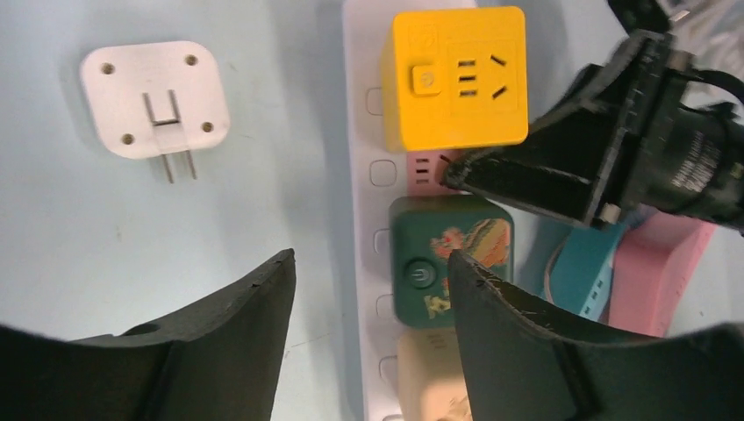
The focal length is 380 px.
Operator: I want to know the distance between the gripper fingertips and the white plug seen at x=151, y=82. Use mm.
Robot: roughly 152 millimeters
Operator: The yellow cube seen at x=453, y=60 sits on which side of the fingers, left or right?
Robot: right
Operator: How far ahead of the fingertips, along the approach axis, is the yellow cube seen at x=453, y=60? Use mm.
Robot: roughly 81 millimeters
